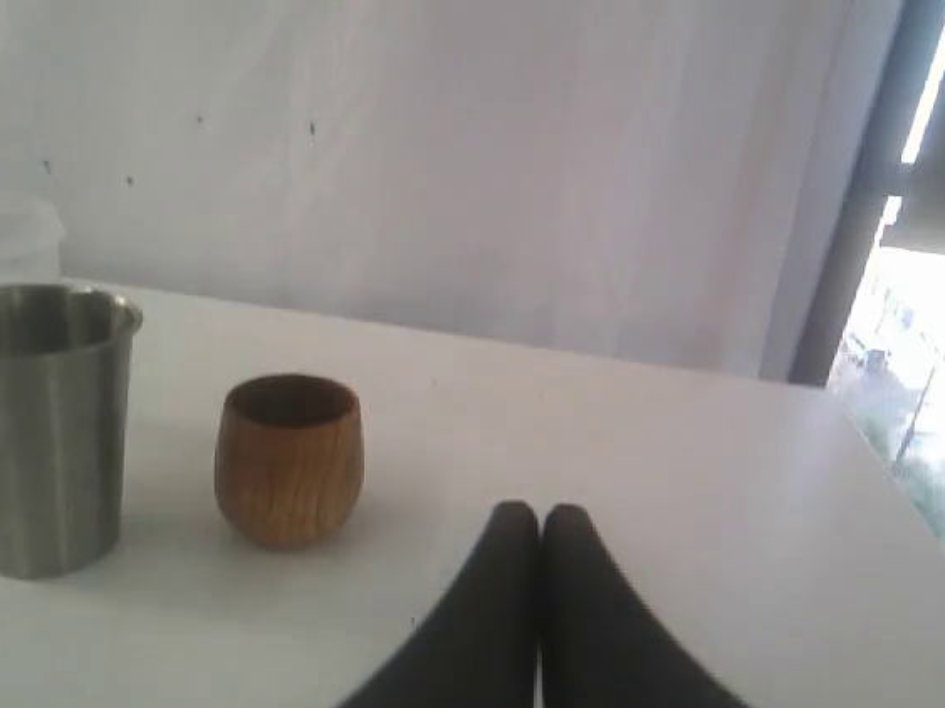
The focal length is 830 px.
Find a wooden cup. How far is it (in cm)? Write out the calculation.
Pixel: (289, 468)
Edges: (289, 374), (289, 549)
Size in pixels = 549 - 374 = 175 px
Actual size: about 9.6 cm
Distance = focal length * actual size / size in pixels = 830 * 9.6 / 175 = 45.5 cm
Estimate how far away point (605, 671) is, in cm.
7.5
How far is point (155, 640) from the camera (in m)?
0.378
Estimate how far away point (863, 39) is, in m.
0.676
